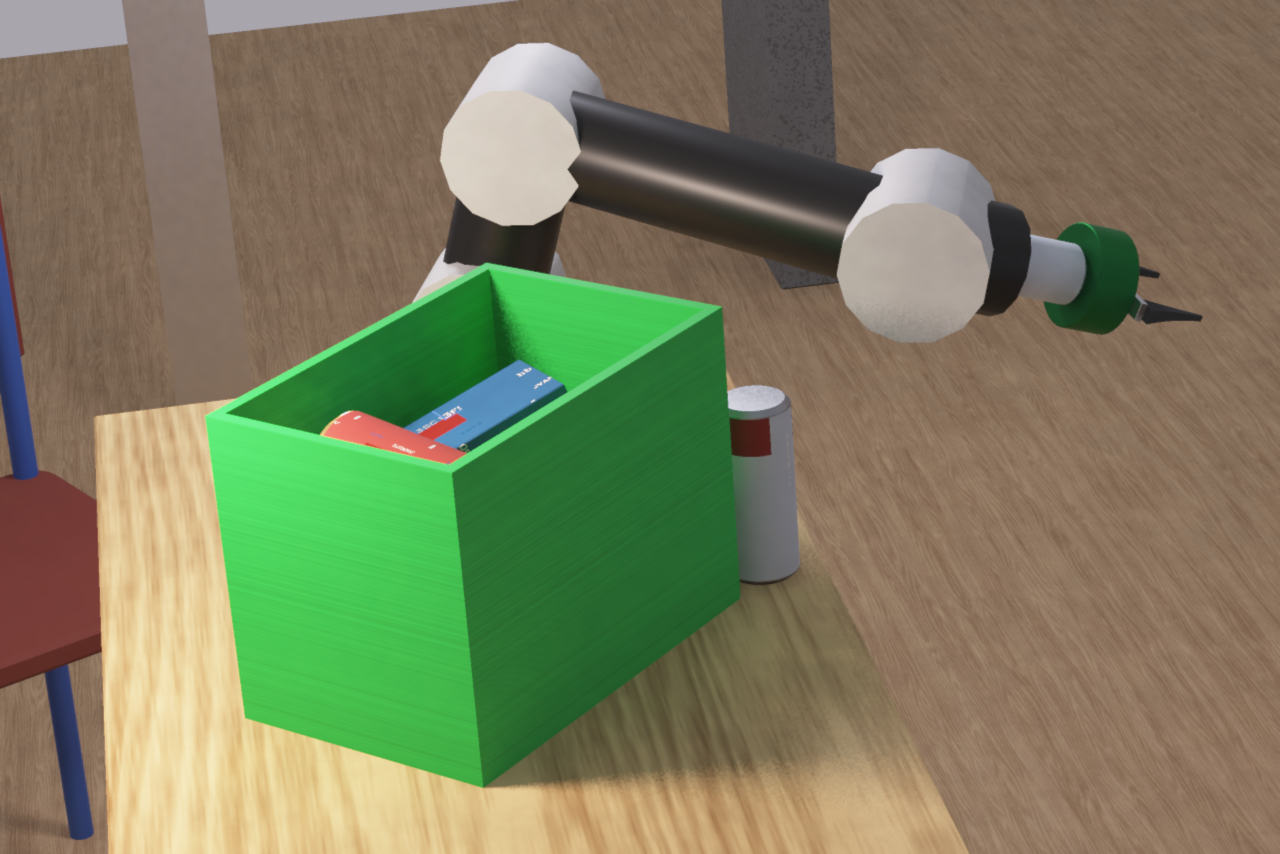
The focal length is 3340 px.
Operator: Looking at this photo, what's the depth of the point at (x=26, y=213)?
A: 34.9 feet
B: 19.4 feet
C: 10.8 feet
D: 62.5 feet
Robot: B
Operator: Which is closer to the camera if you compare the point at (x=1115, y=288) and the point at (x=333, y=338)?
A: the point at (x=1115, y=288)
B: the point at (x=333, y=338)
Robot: A
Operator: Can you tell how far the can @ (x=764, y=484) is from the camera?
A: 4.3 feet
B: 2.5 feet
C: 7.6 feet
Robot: C
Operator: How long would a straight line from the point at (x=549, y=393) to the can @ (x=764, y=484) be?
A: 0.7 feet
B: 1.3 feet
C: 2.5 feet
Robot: A
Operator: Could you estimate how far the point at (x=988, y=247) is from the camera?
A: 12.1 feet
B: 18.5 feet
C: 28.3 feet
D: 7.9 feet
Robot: D
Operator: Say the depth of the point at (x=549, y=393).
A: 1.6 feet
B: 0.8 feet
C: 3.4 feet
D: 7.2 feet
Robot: D
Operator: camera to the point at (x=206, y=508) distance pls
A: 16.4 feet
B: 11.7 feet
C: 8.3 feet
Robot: C
